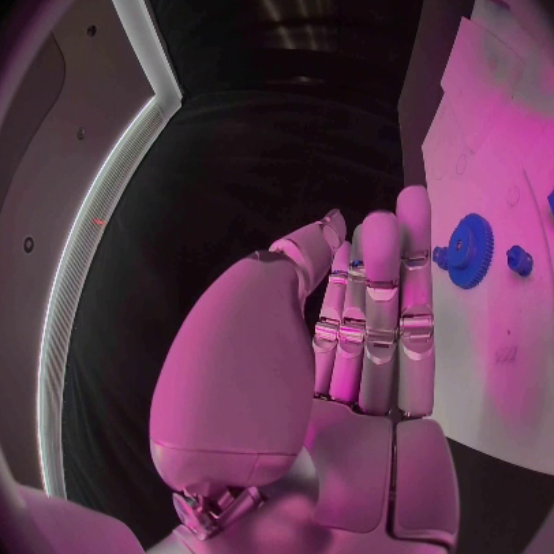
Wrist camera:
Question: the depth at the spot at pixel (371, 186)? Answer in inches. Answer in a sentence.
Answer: The z-distance from the camera to the spot at pixel (371, 186) is 27.4 in.

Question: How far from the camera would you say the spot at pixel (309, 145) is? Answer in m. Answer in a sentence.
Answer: The camera sees the spot at pixel (309, 145) at a depth of 0.784 m.

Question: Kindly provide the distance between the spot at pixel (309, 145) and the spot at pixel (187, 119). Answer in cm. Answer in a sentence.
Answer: The distance of the spot at pixel (309, 145) from the spot at pixel (187, 119) is about 82.7 cm.

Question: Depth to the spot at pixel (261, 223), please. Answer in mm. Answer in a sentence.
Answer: The estimated depth of the spot at pixel (261, 223) from the camera is 731 mm.

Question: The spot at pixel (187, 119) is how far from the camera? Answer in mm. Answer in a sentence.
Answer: The spot at pixel (187, 119) has a depth from the camera of 992 mm.

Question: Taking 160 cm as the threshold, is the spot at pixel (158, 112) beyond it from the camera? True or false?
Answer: False.

